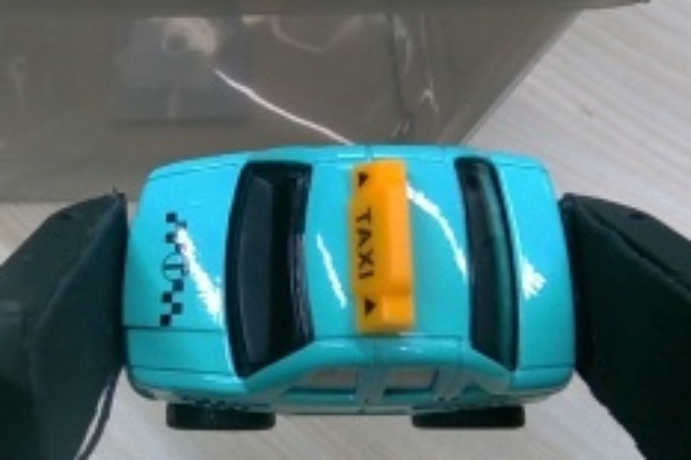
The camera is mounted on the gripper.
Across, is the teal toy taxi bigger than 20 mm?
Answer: yes
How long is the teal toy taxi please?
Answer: around 58 mm
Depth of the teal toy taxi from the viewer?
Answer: around 79 mm
